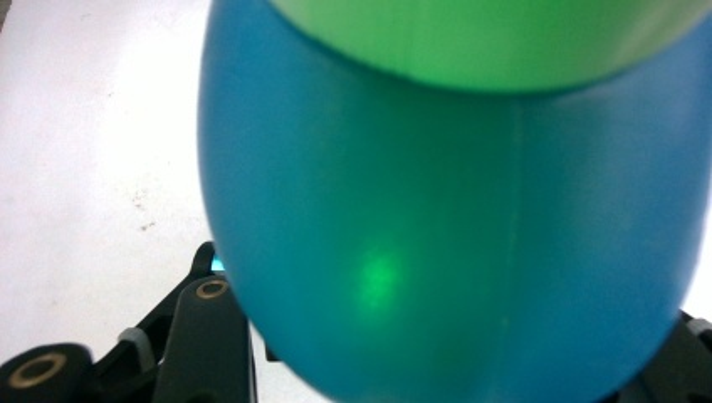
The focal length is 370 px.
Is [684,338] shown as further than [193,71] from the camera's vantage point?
No

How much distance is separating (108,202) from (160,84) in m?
0.087

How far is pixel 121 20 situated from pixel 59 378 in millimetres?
299

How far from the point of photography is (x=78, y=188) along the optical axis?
0.216 meters

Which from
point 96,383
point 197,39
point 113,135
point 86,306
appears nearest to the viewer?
point 96,383

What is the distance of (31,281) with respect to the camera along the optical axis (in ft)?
0.641

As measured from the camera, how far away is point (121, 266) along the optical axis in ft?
0.647

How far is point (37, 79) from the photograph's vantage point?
24.9 centimetres

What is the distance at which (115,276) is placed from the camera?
0.641 feet

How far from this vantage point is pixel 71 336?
0.603 ft

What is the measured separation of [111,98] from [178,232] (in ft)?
0.373

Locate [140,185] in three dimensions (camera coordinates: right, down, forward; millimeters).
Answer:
(-128, -9, 216)

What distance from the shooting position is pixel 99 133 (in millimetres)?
231

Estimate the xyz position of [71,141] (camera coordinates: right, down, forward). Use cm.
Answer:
(-18.0, -3.7, 22.9)

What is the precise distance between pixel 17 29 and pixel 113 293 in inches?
8.88

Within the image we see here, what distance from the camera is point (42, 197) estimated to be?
0.704ft

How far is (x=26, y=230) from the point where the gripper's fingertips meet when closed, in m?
0.219

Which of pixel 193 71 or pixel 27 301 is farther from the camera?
pixel 193 71

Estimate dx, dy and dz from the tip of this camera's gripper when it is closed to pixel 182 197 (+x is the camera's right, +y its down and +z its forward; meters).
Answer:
(-0.110, -0.009, 0.100)

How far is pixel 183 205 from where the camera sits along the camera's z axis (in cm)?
21.0

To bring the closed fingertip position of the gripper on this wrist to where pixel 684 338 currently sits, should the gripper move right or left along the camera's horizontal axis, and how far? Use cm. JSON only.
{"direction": "right", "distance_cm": 4.8}

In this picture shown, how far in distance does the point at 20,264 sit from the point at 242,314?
0.694 ft

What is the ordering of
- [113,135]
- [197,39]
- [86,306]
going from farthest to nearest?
[197,39] → [113,135] → [86,306]

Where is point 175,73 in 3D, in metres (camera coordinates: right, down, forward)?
(-0.123, -0.087, 0.248)

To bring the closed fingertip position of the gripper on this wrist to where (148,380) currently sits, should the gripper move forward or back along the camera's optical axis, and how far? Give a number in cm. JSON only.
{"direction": "back", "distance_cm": 5.6}

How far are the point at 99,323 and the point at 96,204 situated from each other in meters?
0.069

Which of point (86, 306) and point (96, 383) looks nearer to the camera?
point (96, 383)
